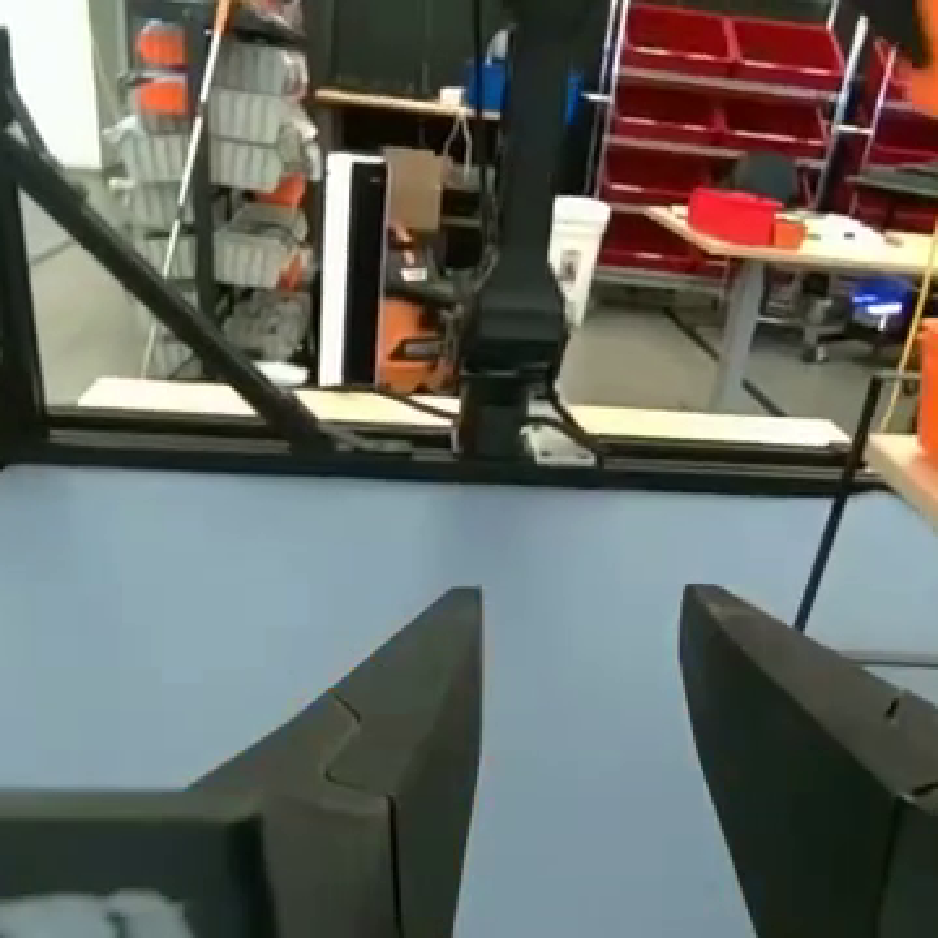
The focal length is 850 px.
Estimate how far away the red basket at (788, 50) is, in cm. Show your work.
True size ≈ 44.7 cm
Opposite edges: (738, 49), (839, 59)
Size in the image = √((839 − 738)² + (59 − 49)²) = 101 px
Distance from the camera = focal length × true size ÷ size in the image = 850 × 44.7 ÷ 101 = 376.2 cm
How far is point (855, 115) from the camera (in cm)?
366.7
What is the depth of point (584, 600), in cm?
50.7
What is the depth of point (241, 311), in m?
2.659
